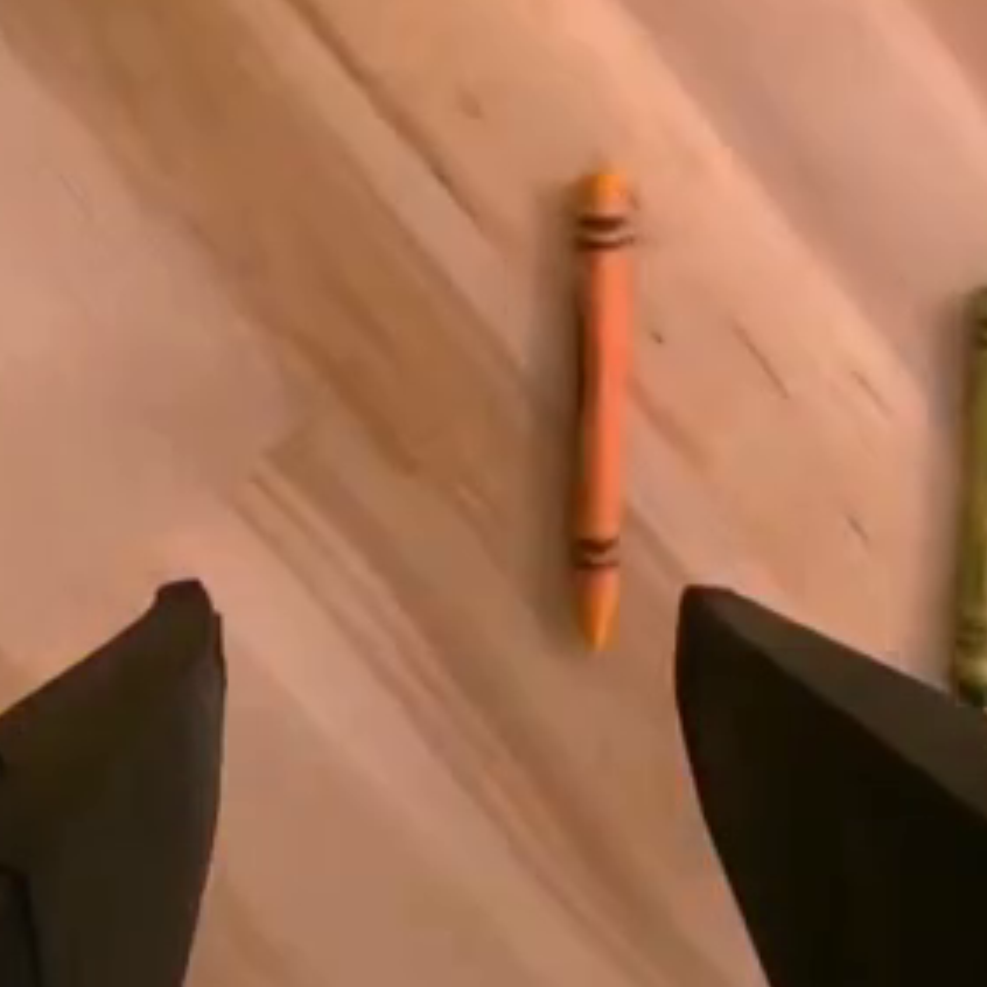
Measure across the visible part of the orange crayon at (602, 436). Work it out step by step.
Actual span ≈ 9.2 cm
Edge pixels: (598, 645), (608, 169)
Span in the image = √((608 - 598)² + (645 - 169)²) = 476 px
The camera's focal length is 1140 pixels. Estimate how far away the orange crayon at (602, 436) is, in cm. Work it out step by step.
Distance from the camera = focal length × actual span / span in the image = 1140 × 9.2 / 476 = 22.0 cm
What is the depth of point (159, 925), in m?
0.081
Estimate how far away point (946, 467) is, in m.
0.226
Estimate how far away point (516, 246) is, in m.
0.217
